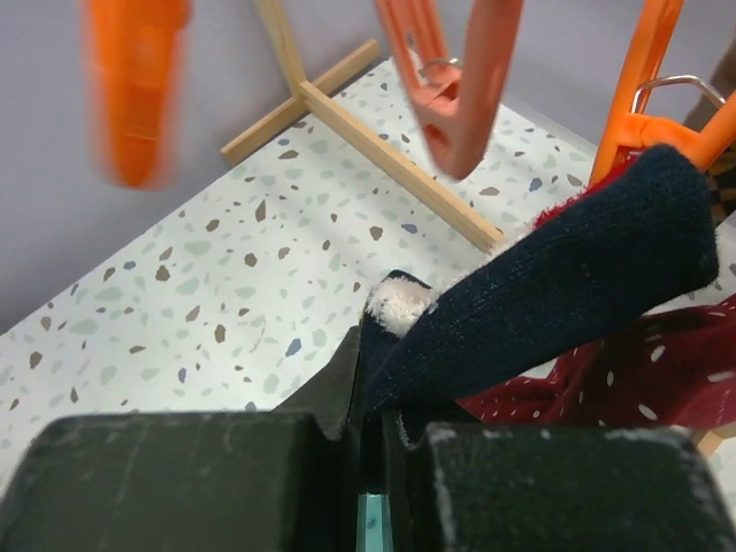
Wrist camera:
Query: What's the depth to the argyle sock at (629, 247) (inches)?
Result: ~2.9 inches.
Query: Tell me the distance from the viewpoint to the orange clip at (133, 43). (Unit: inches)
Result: ~3.7 inches.
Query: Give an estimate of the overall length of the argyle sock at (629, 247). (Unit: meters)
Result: ~0.060 meters.
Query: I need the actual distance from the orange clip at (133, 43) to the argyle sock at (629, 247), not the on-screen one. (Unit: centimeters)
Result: ~10.5 centimeters.
